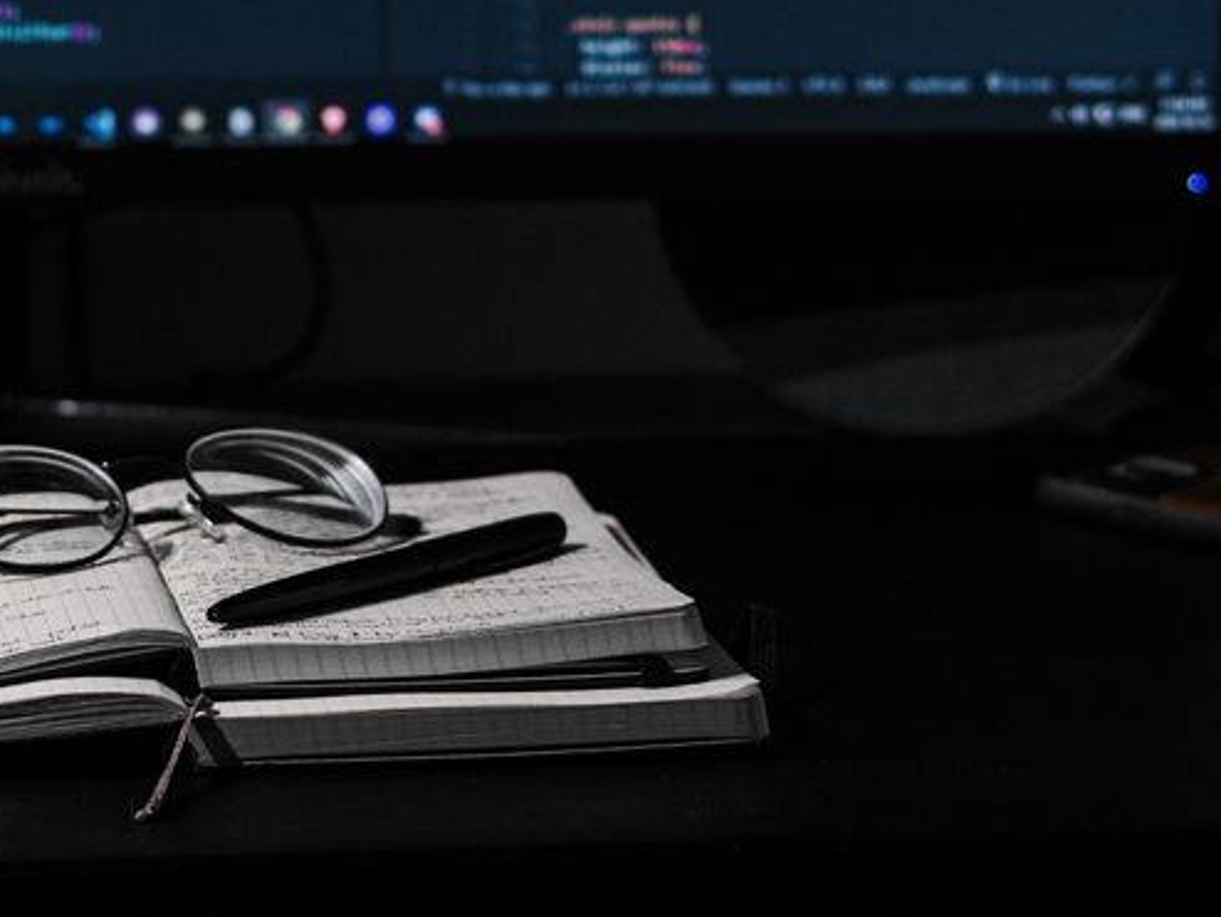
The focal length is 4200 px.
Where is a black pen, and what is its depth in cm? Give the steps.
Pixel: (399, 572)
Endpoints: (211, 619), (564, 527)
Size in pixels = sqrt((564 - 211)^2 + (619 - 527)^2) = 365 px
Real size ≈ 9.2 cm
Distance = focal length * real size / size in pixels = 4200 * 9.2 / 365 = 105.9 cm
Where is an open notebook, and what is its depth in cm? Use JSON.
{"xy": [142, 653], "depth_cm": 101.2}
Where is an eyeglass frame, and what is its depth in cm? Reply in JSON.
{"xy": [137, 522], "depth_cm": 113.9}
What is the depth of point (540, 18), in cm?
129.6
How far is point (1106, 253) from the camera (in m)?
1.344
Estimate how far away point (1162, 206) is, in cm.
130.3
